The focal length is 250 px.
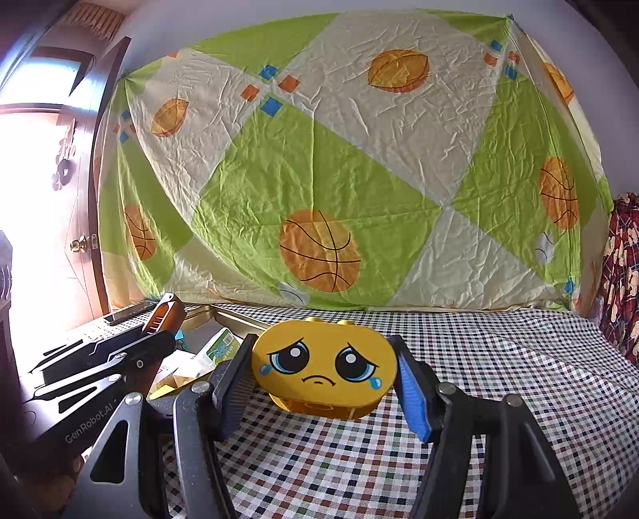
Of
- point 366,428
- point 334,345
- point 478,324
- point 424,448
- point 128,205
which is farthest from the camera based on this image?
point 128,205

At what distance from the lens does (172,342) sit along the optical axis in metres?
0.141

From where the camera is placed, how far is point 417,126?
0.369 meters

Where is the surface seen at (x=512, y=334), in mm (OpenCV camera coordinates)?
(321, 101, 315)

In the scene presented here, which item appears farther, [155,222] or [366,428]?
[155,222]

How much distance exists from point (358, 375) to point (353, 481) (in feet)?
0.426

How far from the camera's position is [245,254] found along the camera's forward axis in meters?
0.495

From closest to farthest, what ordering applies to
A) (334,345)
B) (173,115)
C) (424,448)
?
(334,345)
(424,448)
(173,115)

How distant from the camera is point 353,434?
0.193 m

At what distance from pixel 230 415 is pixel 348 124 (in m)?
0.467

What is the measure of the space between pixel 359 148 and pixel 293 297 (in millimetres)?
326

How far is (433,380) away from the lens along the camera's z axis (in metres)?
0.078

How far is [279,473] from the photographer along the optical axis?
0.149 m

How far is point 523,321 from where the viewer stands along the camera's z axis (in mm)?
341

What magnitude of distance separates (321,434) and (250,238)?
388 millimetres

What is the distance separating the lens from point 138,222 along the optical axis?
529 millimetres

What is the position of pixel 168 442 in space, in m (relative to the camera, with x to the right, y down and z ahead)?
(-0.147, 0.160, 0.158)

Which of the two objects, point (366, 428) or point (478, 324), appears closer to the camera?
point (366, 428)

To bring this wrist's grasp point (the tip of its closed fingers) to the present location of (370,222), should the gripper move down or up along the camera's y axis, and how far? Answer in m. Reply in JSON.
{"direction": "up", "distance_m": 0.129}

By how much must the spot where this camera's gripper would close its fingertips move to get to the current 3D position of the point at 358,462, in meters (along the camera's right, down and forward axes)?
(0.029, 0.119, 0.029)

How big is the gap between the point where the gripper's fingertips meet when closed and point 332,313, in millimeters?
368

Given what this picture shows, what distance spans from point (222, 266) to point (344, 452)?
18.50 inches

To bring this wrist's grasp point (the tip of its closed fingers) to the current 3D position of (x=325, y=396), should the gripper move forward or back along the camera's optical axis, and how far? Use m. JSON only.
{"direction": "back", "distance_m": 0.043}

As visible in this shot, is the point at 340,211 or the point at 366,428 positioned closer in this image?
the point at 366,428

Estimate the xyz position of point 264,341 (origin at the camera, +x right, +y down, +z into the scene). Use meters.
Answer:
(-0.026, 0.029, 0.103)

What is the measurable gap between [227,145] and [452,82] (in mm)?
491

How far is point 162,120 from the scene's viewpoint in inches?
17.69
